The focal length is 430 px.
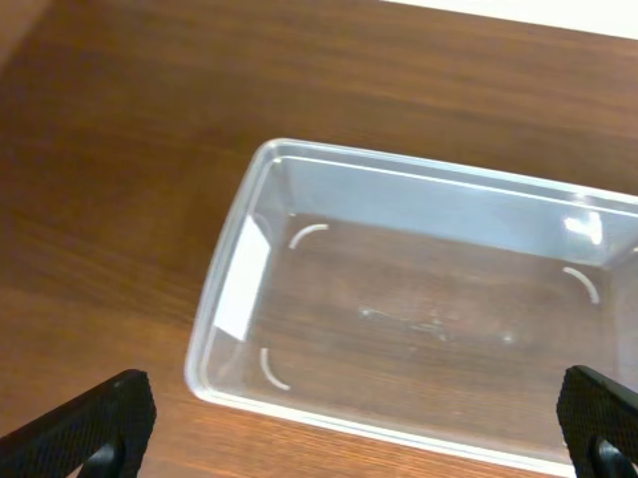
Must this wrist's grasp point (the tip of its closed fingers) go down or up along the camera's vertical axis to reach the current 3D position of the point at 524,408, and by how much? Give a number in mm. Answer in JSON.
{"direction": "down", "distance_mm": 100}

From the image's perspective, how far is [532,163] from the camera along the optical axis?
413 mm

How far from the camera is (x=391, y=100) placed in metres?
0.46

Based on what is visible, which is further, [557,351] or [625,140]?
[625,140]

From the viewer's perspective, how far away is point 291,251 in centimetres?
39.5

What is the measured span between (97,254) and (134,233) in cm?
3.6

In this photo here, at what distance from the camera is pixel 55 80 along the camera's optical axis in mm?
501

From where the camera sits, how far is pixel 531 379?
33.3 centimetres

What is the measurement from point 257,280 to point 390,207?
0.13 m

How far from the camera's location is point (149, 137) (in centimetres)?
45.9

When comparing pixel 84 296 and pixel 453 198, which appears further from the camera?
pixel 84 296

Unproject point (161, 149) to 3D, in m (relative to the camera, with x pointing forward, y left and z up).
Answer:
(0.452, 0.158, 0.091)

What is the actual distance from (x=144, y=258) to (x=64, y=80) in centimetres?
24.8

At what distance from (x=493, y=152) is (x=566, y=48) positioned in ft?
0.58

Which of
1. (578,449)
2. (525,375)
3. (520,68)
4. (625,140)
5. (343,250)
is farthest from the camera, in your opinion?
(520,68)

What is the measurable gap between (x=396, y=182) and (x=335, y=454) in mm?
213

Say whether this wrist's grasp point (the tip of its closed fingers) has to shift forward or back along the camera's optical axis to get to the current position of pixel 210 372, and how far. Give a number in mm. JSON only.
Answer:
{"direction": "forward", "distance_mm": 183}

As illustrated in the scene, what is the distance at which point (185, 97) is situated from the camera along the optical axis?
18.82 inches

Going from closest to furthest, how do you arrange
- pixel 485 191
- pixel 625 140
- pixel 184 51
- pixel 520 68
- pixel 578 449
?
pixel 578 449
pixel 485 191
pixel 625 140
pixel 520 68
pixel 184 51

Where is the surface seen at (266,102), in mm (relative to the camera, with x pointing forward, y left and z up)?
(467, 55, 145)

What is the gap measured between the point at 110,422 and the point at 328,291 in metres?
0.30

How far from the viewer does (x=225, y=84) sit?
0.48 metres

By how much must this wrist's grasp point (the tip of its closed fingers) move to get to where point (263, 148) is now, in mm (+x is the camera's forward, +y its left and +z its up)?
(226, 47, 100)

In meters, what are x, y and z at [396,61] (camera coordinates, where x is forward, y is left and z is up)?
(0.479, -0.088, 0.200)

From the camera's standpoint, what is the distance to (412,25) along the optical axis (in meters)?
0.50

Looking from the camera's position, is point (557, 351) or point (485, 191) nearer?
point (485, 191)

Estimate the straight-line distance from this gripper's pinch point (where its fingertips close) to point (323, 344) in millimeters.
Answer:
269
